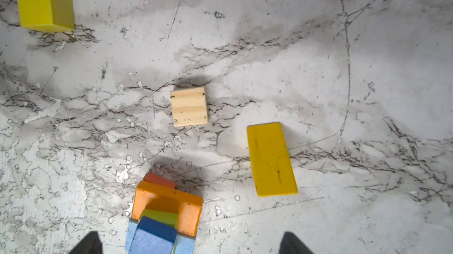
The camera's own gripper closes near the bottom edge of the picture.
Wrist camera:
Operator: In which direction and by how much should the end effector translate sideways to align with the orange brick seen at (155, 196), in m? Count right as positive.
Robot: -0.029
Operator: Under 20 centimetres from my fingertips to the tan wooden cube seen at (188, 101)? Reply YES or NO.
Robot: YES
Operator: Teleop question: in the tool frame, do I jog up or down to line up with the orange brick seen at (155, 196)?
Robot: down
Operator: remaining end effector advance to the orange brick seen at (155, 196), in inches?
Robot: 3.5
